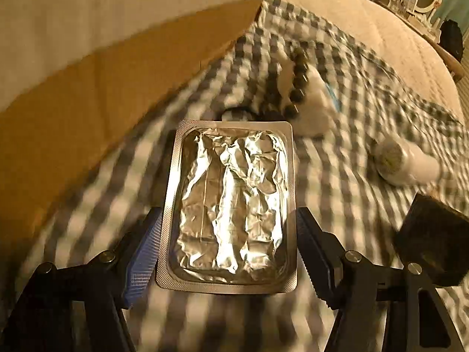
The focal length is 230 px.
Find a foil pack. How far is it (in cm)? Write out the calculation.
Position in the image: (229, 207)
Opposite edges: (164, 205), (295, 209)
Size in the image = sqrt((295 - 164)**2 + (209 - 205)**2) = 131 px
Physical size ~ 6.6 cm
Depth = focal length * physical size / size in the image = 230 * 6.6 / 131 = 11.6 cm
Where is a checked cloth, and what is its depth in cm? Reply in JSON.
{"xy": [350, 158], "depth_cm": 17.9}
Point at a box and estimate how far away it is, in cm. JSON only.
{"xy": [70, 46], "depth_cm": 4.2}
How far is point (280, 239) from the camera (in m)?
0.105
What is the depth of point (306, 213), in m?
0.106
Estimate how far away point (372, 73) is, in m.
0.243
